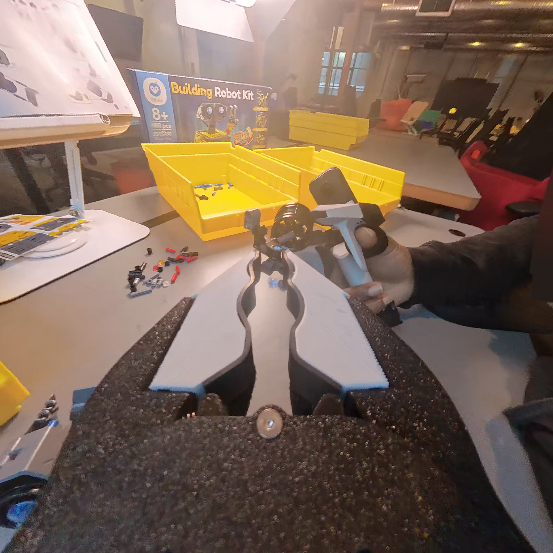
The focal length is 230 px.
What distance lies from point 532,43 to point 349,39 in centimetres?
290.7

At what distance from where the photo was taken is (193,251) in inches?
14.81

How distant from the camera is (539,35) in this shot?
3696 mm

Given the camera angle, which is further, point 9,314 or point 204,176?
point 204,176

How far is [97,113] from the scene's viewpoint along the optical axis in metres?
0.309

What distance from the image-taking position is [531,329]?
0.975ft

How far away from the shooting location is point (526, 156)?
39.46 inches

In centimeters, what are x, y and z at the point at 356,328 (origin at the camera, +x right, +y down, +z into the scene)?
(2.8, 1.8, 8.2)

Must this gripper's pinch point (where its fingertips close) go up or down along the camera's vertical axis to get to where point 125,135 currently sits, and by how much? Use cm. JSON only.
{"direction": "up", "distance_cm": 93.6}

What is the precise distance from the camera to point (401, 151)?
102.3 centimetres

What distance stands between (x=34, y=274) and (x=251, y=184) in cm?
42.5

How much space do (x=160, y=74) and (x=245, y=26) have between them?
261 mm

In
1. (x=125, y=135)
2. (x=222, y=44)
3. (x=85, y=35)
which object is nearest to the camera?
(x=85, y=35)

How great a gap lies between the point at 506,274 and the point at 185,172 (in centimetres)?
63.0

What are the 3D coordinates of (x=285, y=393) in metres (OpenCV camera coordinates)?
(0.008, 0.107, 0.213)

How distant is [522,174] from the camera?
3.234 ft

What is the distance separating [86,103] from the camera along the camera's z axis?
0.305 metres

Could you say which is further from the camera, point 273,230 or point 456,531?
point 273,230

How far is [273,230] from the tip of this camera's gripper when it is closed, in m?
0.020

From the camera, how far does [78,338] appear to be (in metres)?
0.236

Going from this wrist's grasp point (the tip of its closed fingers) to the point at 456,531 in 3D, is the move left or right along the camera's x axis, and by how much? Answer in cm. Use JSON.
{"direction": "right", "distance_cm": 3.0}

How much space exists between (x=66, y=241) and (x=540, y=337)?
0.668 meters

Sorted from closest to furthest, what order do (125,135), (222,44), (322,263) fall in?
(322,263) → (222,44) → (125,135)

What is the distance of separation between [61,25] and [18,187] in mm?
2784

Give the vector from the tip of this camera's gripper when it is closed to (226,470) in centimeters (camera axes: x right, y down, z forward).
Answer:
(-1.0, 5.2, -10.8)

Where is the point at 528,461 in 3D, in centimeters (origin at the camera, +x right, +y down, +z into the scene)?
(20.2, 14.8, 18.6)

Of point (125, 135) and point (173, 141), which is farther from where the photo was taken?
point (125, 135)
